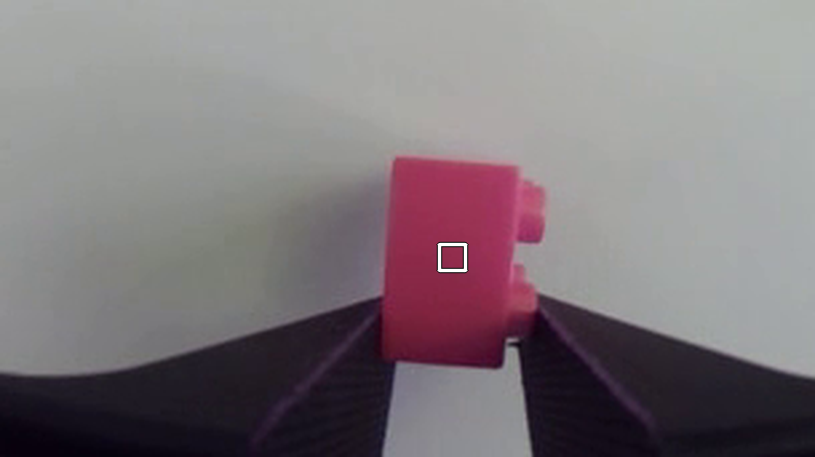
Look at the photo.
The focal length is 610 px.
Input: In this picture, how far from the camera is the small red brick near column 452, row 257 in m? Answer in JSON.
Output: {"value_m": 0.098}
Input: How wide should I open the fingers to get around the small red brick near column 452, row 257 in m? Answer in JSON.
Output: {"value_m": 0.022}
